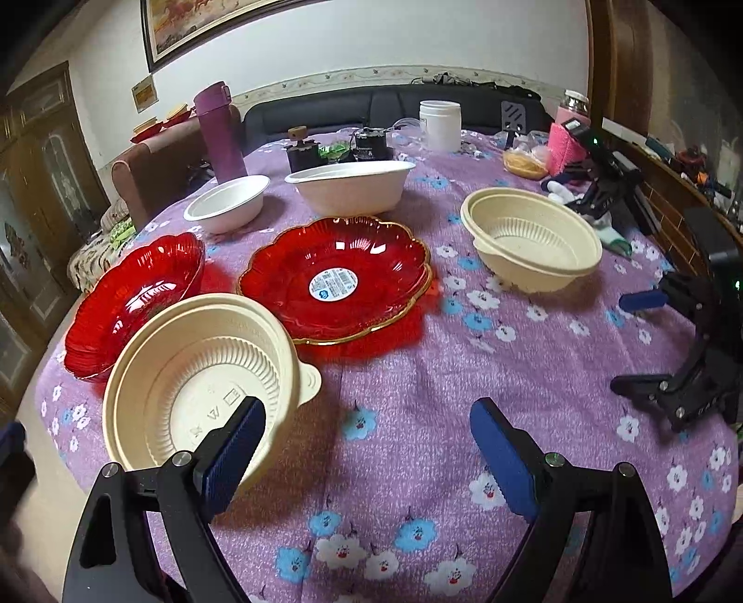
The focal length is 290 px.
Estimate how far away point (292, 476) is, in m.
0.146
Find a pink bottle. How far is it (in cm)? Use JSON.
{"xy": [561, 148], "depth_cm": 35.2}
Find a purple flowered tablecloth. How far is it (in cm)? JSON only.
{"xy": [465, 371], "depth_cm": 18.2}
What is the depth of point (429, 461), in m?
0.145
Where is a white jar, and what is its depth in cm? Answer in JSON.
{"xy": [439, 125], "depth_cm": 44.4}
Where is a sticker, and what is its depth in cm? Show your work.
Location: (335, 279)
Opposite edges: (309, 289), (357, 279)
Apparent span = sqrt((357 - 309)^2 + (289 - 279)^2) = 49 px
Real span ≈ 4.4 cm
Distance from the camera = focal length * real span / apparent span = 290 * 4.4 / 49 = 26.0 cm
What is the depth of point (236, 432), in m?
0.085
